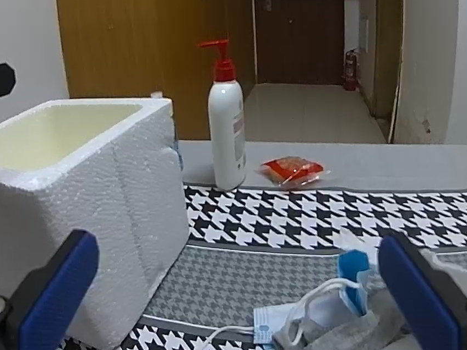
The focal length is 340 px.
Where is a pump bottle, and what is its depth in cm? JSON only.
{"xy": [227, 130], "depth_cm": 43.2}
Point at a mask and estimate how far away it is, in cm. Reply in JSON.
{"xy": [270, 328], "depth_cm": 24.0}
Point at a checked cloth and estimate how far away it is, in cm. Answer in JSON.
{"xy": [320, 206], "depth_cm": 41.5}
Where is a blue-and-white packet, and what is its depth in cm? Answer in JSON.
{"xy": [353, 269], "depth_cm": 20.5}
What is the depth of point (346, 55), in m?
3.634
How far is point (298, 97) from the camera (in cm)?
347.3
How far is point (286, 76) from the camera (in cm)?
396.9
